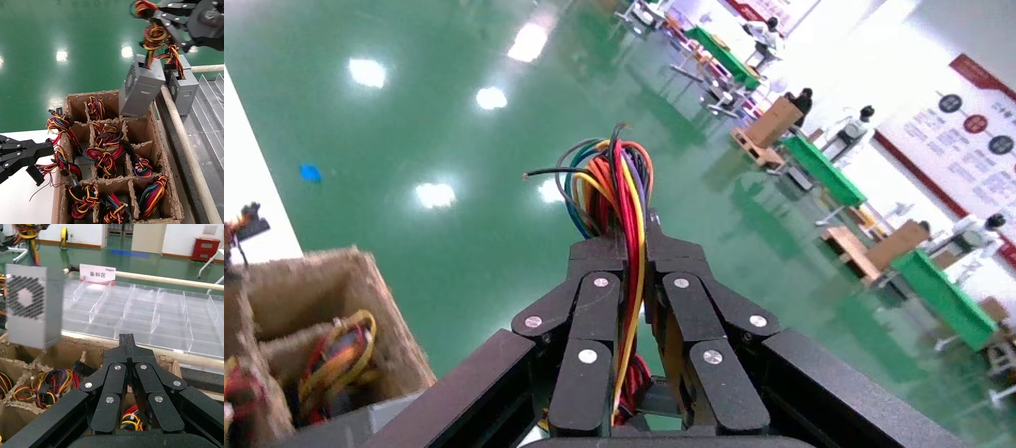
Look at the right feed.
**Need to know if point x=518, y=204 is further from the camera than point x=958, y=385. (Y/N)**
N

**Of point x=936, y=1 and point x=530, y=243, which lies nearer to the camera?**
point x=530, y=243

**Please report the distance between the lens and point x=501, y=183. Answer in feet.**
7.5ft

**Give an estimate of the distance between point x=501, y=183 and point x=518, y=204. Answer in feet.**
0.5ft

